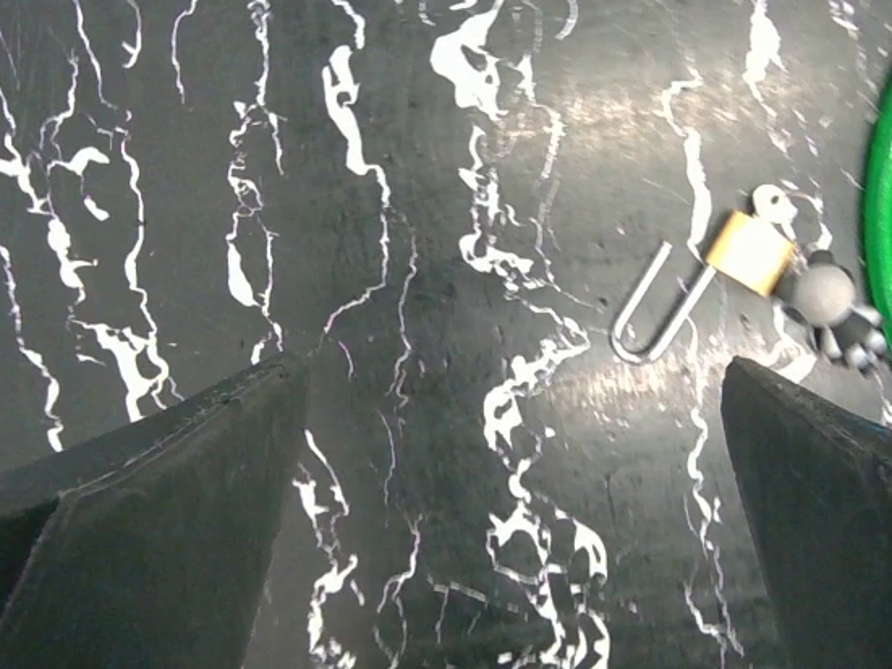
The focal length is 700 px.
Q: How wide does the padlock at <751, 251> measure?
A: 0.031 meters
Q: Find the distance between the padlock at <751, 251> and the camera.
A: 0.295 meters
